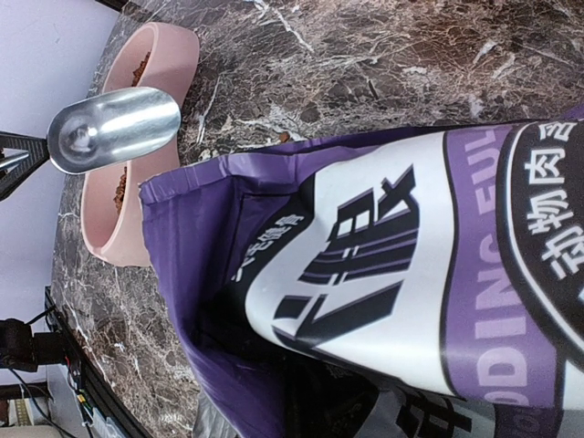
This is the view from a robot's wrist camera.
Query: distance camera the surface at x=298, y=28
In inches, please. A rough figure will do.
Result: It's roughly 9 in from the lens.
Query: Find the depth of the surface at x=172, y=177. In inches, please. A rough figure will do.
Result: Approximately 4 in.
Query: whether the surface at x=411, y=233 is farther from the viewer than the surface at x=327, y=185
Result: Nope
Query: Which is the more faraway one, the surface at x=127, y=109 or the surface at x=203, y=154?
Result: It would be the surface at x=203, y=154.
Query: Distance, the surface at x=327, y=185 to the surface at x=263, y=171? In inches, please. A rough figure will do.
Result: Approximately 1 in.
Query: In three-dimensional space, how far apart are the surface at x=298, y=28 and the surface at x=411, y=233? In inches, please. A rough figure will do.
Result: It comes to 9 in.
